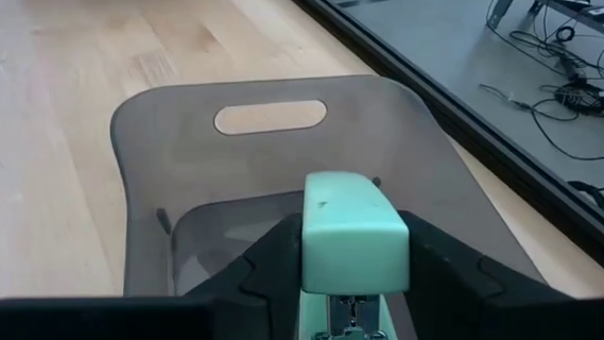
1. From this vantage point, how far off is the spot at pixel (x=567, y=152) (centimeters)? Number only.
157.4
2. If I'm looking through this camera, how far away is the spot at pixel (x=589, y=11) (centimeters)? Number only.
204.1
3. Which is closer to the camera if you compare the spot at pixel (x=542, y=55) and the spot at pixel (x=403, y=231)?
spot at pixel (x=403, y=231)
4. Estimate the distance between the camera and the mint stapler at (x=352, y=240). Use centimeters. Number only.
8.8
